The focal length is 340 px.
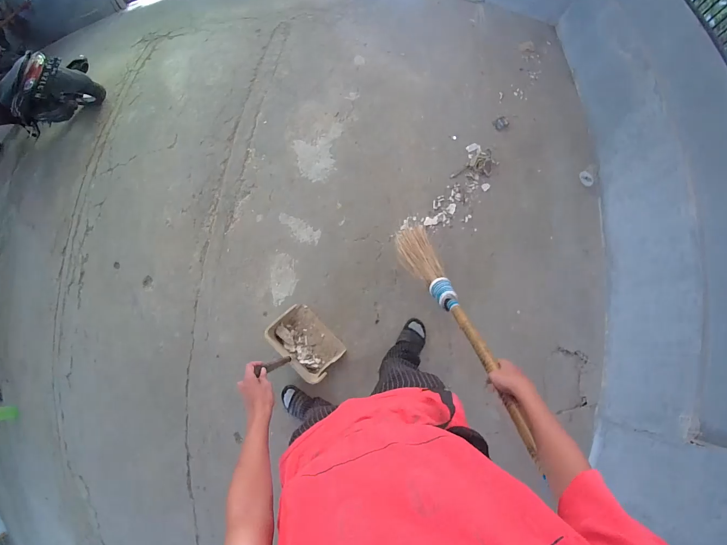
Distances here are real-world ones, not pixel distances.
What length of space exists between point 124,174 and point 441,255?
1.69 m

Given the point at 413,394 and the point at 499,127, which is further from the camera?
the point at 499,127

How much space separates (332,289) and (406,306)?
31.4 cm

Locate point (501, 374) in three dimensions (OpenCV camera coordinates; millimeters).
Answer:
(259, 192, 573)

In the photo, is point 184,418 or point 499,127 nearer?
point 184,418

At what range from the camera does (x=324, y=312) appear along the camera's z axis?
4.428 feet

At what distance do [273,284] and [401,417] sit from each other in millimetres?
1038

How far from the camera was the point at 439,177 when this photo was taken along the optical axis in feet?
4.77

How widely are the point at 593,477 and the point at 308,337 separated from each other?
1.17 meters

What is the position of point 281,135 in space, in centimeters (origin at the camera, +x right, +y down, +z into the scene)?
(-39.2, -64.6, 145.4)

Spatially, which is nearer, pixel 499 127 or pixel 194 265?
pixel 194 265

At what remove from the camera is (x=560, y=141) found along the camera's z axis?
5.029 ft

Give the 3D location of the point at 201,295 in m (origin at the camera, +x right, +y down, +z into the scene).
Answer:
(-0.710, 0.094, 1.347)

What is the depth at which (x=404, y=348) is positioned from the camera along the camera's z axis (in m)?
1.28

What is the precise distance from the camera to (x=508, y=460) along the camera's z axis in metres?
1.23

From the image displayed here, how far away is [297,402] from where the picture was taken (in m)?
1.24

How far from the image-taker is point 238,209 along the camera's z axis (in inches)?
55.84

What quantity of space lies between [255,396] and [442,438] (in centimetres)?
38.3

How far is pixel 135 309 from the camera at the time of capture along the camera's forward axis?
130.5 centimetres

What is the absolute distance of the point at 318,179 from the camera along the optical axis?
1434 millimetres

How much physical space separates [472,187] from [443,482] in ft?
4.63
